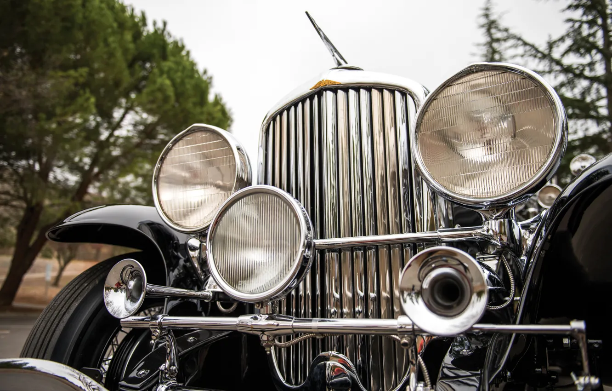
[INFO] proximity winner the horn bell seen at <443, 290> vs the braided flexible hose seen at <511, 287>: the horn bell
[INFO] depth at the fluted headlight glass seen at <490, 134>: 110.7 centimeters
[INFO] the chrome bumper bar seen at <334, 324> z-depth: 98.5 centimeters
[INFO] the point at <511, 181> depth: 107.9 centimeters
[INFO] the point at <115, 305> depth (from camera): 116.8 centimeters
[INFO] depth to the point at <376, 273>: 126.4 centimeters
